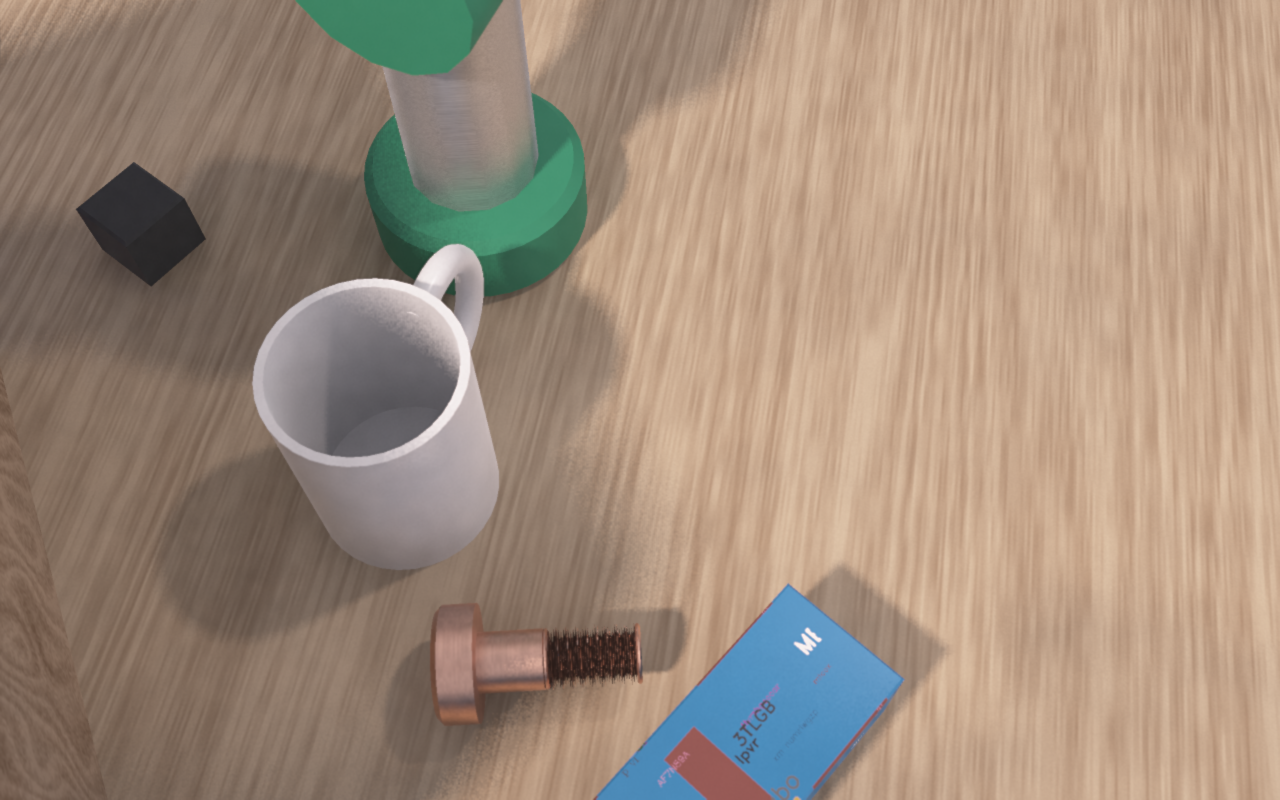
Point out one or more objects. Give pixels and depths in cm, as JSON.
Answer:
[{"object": "cube", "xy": [142, 223], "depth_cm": 46.8}]

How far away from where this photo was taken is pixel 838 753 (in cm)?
36.3

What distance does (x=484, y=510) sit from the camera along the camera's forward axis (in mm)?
433

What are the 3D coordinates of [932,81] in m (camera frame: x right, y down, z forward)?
(0.127, -0.138, 0.538)

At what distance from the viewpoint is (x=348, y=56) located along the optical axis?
0.546 m

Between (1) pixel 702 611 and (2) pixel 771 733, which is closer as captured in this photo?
(2) pixel 771 733

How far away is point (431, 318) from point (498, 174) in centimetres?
8.0

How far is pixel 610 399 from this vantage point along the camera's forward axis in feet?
1.522

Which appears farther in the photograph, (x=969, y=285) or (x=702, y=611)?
(x=969, y=285)

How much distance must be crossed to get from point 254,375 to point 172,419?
0.347ft

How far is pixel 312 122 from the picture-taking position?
528mm

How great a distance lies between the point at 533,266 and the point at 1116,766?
0.879 feet

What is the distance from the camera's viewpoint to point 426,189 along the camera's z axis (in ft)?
1.507

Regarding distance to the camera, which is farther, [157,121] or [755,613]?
[157,121]

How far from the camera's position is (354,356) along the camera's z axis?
420mm

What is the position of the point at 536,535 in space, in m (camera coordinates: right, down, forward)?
(-0.036, 0.048, 0.438)

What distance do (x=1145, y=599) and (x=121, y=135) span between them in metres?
0.443

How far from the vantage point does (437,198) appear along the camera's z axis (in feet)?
1.510
